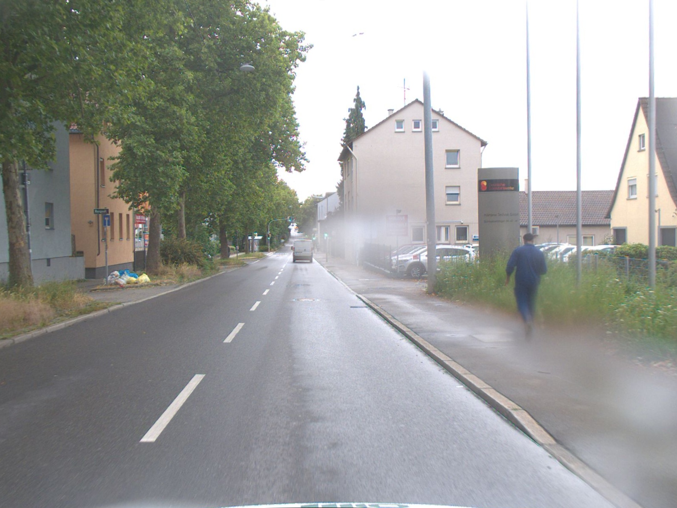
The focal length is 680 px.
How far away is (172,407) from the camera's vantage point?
6.58 m

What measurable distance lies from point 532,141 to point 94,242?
91.9 ft

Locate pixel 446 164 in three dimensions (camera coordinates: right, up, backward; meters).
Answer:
(8.80, 6.98, -55.97)

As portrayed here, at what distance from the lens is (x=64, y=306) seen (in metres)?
14.8

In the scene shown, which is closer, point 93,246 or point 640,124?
point 93,246

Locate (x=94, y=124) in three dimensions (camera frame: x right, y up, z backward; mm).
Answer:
(-6820, 3453, -18873)

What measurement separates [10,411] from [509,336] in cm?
791

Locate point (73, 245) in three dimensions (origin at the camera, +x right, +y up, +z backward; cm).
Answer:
(-1333, 40, -3403)

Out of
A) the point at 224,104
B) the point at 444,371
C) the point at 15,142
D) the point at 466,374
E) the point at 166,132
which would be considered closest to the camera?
the point at 466,374

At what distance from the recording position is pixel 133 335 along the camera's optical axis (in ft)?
39.9

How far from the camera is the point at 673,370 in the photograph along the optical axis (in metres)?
8.17

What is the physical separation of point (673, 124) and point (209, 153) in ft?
93.9

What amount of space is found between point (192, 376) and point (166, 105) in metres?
17.9

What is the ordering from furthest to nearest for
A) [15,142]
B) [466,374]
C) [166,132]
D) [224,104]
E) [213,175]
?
[213,175], [224,104], [166,132], [15,142], [466,374]

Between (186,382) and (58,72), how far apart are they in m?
7.87

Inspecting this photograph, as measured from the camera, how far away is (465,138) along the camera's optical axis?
55892 millimetres

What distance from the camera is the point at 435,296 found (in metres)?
21.4

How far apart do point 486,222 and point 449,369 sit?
45.7ft

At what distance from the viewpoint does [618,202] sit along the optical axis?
46969 millimetres

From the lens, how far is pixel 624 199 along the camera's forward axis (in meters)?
46.1

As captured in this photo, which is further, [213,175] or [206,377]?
[213,175]

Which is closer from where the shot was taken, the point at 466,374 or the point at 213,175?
the point at 466,374

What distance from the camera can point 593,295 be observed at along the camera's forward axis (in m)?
11.8
